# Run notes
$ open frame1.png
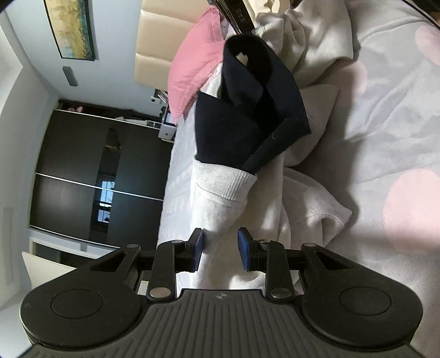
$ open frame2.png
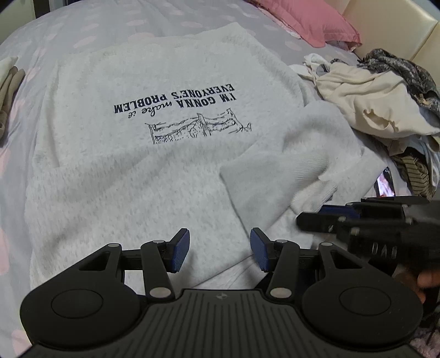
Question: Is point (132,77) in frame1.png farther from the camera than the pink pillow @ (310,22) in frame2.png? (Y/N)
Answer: Y

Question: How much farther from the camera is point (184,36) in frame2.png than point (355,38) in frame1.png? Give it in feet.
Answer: 1.0 ft

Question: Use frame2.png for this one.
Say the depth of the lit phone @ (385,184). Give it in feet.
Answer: 1.1 ft

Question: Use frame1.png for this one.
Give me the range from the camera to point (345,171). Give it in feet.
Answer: 0.6 ft

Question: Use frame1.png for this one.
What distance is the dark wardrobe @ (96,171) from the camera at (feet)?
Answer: 7.5 ft

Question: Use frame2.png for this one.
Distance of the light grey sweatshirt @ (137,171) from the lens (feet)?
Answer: 0.7 ft

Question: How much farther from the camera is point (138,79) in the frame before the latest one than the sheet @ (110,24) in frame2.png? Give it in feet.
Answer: 3.9 ft

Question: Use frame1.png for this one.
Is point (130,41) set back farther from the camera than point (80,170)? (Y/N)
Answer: N

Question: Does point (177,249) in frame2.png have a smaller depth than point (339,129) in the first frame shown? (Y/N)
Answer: Y

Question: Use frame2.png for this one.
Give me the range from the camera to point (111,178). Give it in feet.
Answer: 0.7 ft

